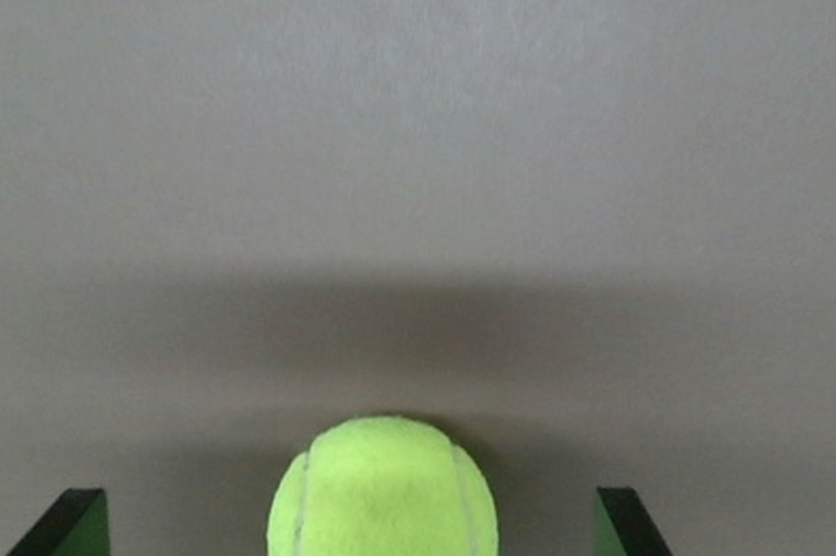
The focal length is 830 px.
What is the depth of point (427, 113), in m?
0.262
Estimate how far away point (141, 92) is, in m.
0.265
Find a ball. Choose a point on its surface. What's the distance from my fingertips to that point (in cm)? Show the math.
Where the fingertips would meet: pixel (353, 502), depth ≈ 16.4 cm
Ball: pixel (382, 537), depth ≈ 21.6 cm
Ahead = object depth − fingertip depth = 21.6 − 16.4 = 5.2 cm
Right of the fingertips ≈ 0.4 cm
Down from the fingertips ≈ 2.9 cm
Total distance = √(ahead² + right² + down²) = √(5.2² + 0.4² + 2.9²) = 6.0 cm
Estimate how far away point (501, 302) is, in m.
0.264
